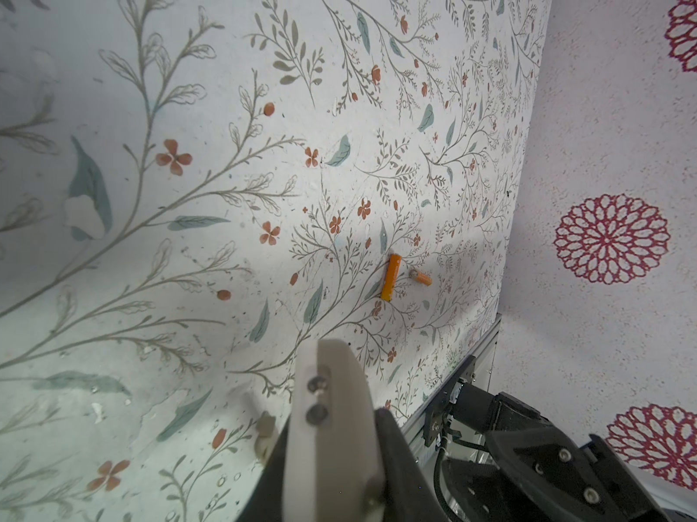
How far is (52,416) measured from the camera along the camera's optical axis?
0.371ft

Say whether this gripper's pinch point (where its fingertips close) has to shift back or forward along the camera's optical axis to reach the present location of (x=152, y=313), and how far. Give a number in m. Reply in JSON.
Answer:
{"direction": "forward", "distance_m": 0.040}

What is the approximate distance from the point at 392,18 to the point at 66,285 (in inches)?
10.13

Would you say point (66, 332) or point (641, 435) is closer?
point (66, 332)

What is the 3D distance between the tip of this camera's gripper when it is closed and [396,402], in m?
0.30

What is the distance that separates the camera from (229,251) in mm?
158

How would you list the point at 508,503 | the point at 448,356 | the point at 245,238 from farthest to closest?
the point at 448,356, the point at 508,503, the point at 245,238

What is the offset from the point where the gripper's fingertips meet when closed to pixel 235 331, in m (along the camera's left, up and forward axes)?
(0.063, 0.012, 0.075)

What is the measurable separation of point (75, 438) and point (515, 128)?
655mm

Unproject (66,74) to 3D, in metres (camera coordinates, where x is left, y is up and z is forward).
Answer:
(0.098, 0.061, 0.098)

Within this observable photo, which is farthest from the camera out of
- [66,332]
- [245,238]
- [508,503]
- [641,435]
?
[641,435]

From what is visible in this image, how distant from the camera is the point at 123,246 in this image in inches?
4.75

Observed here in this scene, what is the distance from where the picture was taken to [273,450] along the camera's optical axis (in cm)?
7.7

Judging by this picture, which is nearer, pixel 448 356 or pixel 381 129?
pixel 381 129

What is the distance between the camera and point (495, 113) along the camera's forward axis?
439mm

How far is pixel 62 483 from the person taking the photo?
0.394 ft

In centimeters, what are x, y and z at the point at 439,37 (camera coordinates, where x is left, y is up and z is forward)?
(-8.6, 20.0, 28.0)

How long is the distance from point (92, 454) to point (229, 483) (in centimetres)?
9.1

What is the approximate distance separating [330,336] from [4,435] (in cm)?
17.5

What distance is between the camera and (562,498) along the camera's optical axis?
0.16 meters

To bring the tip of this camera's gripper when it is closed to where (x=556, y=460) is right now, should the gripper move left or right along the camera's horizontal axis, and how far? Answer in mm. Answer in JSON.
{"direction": "right", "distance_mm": 132}

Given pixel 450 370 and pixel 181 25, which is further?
pixel 450 370

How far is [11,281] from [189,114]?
0.09 metres

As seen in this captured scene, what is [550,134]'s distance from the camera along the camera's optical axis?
0.64 metres

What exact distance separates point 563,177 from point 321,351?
0.75m

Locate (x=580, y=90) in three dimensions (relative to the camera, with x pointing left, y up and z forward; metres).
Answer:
(-0.461, 0.317, 0.593)

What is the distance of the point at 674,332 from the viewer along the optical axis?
1.865 feet
